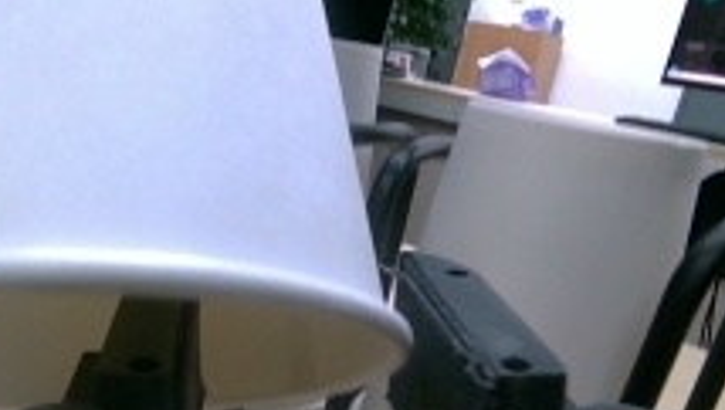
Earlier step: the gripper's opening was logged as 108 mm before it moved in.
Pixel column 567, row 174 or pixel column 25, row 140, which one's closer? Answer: pixel column 25, row 140
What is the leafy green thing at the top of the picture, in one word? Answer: Plant
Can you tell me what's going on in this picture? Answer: A white paper cup is upside down close to the camera by dark gripper parts, with a desk, a plant, a cardboard-coloured box and part of a screen in the background.
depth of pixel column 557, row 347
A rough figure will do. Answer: 0.17 metres
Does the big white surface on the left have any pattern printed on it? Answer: No, it's plain white
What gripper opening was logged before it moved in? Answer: 108 mm
